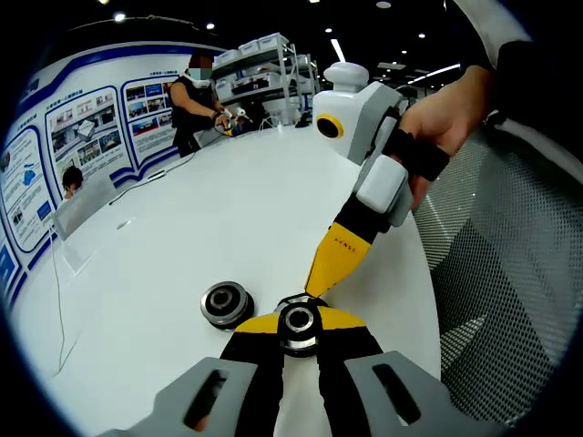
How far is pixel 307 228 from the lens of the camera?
23.7 cm

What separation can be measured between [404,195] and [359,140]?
0.06 meters

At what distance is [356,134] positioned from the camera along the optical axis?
0.14 m

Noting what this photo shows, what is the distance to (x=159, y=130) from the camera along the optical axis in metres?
1.72

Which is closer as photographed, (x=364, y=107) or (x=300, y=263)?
(x=364, y=107)

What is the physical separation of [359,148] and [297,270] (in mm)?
127

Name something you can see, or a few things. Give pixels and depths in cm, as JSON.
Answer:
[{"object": "metal wheel", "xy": [299, 320], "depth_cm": 12.3}]

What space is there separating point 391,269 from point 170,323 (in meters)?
0.22

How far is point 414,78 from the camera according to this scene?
411.8 cm

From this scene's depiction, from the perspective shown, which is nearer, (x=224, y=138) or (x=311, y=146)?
(x=311, y=146)

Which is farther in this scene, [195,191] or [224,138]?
[224,138]

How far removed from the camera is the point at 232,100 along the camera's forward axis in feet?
6.89

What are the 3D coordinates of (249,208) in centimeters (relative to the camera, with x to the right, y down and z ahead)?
(-7.4, -2.2, 30.3)

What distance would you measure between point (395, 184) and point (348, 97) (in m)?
0.08

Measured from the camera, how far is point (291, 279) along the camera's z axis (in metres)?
0.17

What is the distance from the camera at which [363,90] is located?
12.1cm

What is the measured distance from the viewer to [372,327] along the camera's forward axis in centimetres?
12.0

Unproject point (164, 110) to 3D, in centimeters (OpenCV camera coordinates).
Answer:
(-163.5, -140.2, 168.5)
